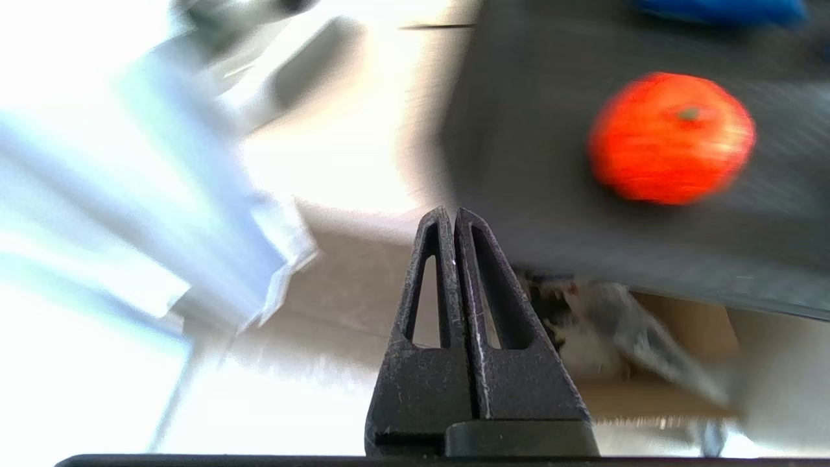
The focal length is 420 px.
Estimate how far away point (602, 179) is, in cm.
28.7
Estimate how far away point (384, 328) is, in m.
1.15
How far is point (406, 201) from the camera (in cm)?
29.8
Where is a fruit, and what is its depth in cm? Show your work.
Location: (672, 133)
Opposite edges: (662, 204), (681, 75)
Size in the image = sqrt((681 - 662)**2 + (204 - 75)**2) = 130 px
Physical size ~ 7.5 cm
Depth = focal length * physical size / size in the image = 420 * 7.5 / 130 = 24.2 cm
